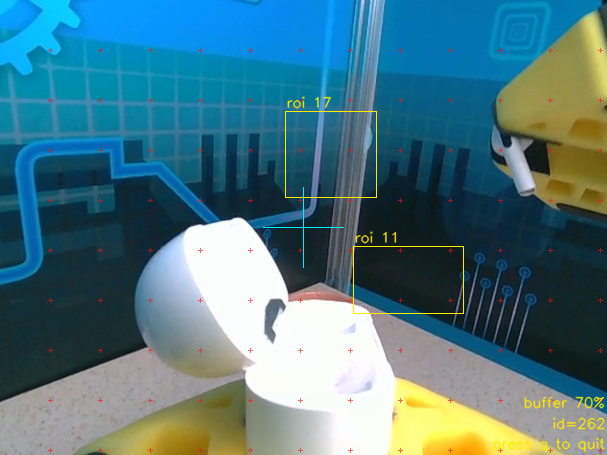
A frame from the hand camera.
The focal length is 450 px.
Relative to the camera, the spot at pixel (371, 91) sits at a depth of 81.7 cm.
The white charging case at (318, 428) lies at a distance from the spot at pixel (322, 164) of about 79.5 cm.
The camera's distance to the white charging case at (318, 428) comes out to 5.4 cm.
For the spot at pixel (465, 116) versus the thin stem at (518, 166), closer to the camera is the thin stem at (518, 166).
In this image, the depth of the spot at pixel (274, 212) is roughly 77.8 cm.
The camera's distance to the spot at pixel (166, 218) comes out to 62.9 cm.
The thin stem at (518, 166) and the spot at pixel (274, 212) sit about 63.4 cm from each other.
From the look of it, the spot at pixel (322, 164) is 83.6 cm from the camera.
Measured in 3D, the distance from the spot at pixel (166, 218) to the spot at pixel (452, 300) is 49.6 cm.
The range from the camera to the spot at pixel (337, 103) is 82.2 cm.
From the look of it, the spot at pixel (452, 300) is 78.4 cm from the camera.
